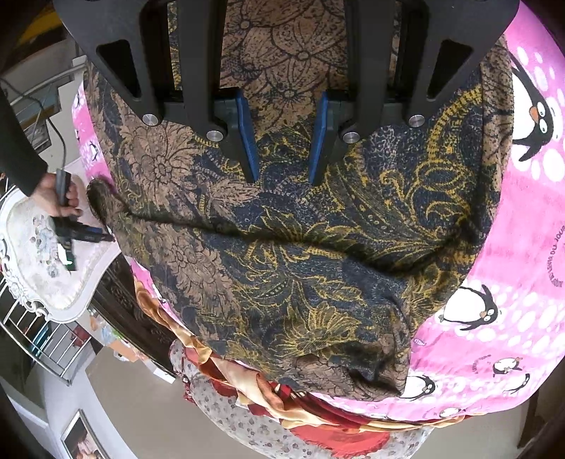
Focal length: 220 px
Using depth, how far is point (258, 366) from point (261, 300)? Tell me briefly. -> About 5.1 inches apart.
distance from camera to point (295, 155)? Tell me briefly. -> Depth: 4.4 inches.
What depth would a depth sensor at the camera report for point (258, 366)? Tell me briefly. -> About 9.9 inches from the camera.
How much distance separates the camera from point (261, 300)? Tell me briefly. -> Looks like 7.9 inches.
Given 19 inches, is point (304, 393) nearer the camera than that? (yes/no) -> Yes.
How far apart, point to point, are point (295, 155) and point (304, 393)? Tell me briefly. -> Straight line: 14.0 inches.
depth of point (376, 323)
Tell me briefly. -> It's roughly 6.1 inches from the lens.
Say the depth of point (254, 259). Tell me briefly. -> Looks like 6.1 inches.
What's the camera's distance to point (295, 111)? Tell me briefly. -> Its depth is about 3.8 inches.
